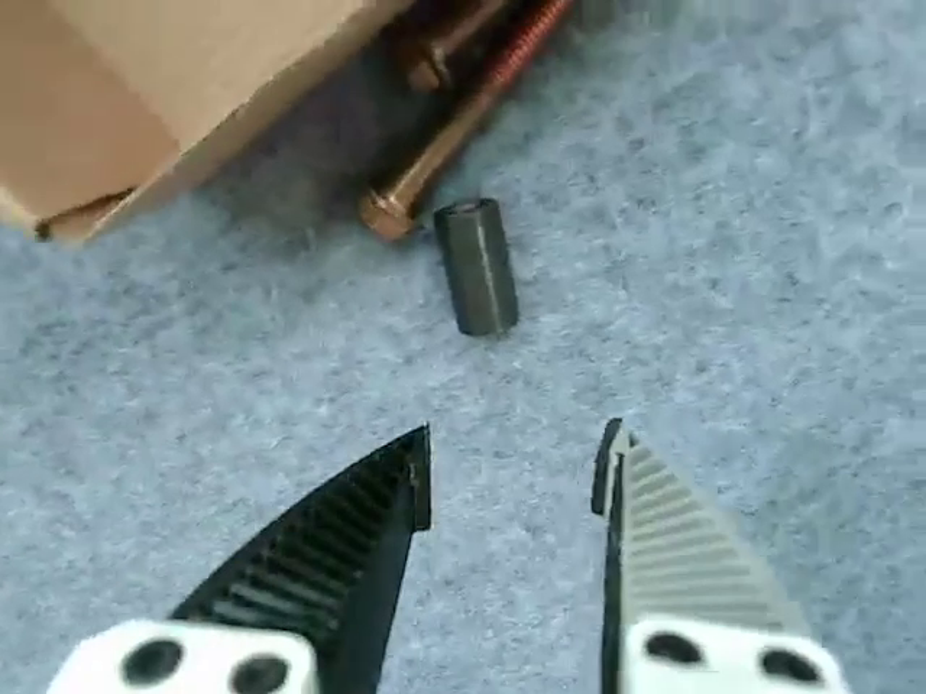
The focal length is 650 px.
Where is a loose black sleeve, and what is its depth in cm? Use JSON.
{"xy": [478, 266], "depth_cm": 16.4}
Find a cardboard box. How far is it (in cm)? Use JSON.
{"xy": [132, 87], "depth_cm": 15.8}
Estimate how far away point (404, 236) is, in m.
0.175
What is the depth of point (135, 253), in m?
0.181
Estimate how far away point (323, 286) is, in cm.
18.3
